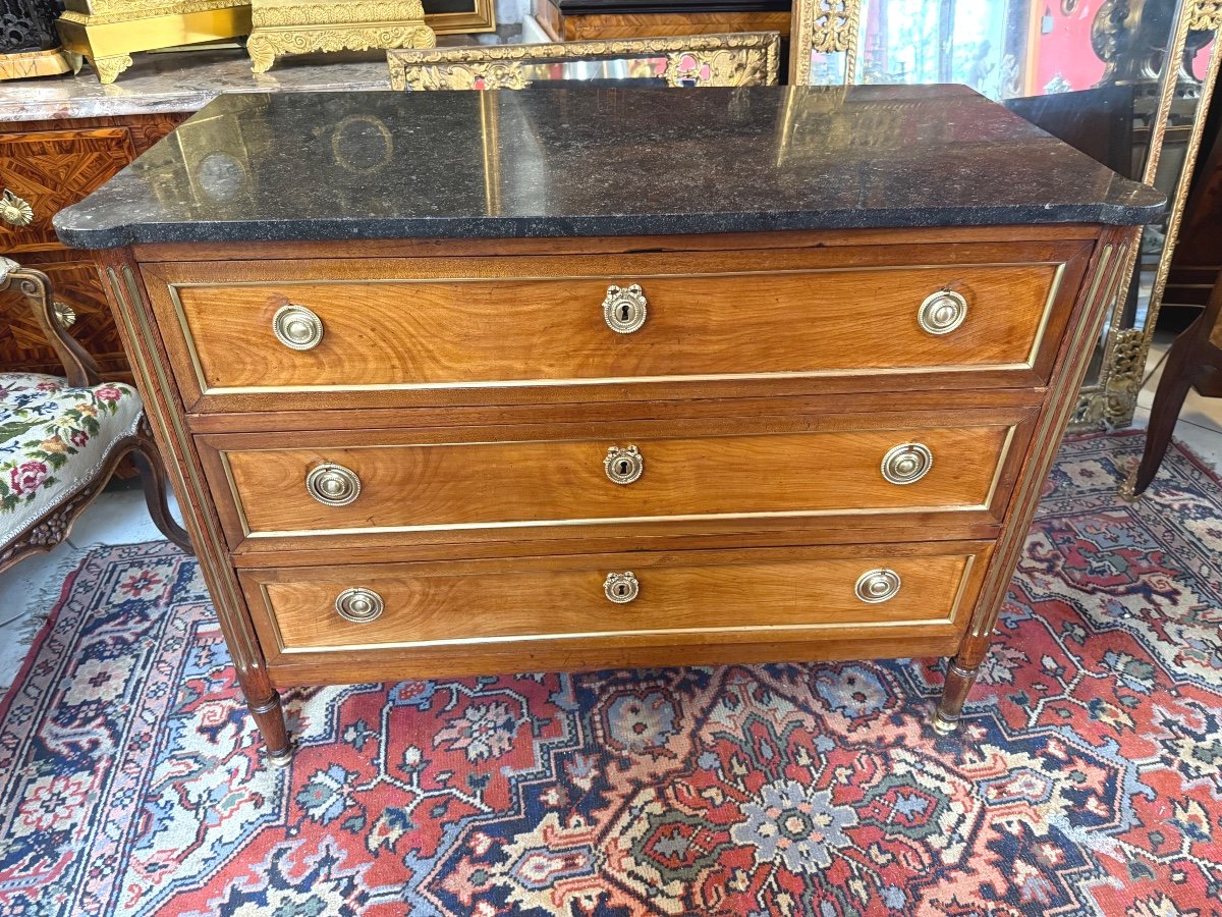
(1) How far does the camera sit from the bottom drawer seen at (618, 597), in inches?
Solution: 60.4 in
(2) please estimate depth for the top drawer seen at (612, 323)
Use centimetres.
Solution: 129.5 cm
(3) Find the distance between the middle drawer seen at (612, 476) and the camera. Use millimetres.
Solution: 1414 mm
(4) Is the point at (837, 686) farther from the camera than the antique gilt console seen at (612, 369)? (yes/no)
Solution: yes
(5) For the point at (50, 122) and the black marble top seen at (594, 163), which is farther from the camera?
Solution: the point at (50, 122)
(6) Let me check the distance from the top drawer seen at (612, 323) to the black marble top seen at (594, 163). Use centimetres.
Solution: 22.6 cm
